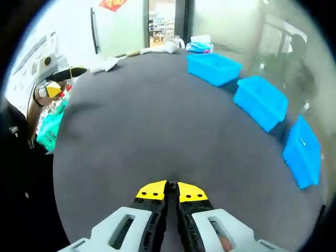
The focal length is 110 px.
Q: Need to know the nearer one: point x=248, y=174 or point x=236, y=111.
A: point x=248, y=174
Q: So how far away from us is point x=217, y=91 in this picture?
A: about 24.2 centimeters
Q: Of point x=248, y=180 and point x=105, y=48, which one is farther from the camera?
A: point x=105, y=48
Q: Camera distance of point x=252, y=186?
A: about 11.1 centimeters
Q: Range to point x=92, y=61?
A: about 104.2 centimeters
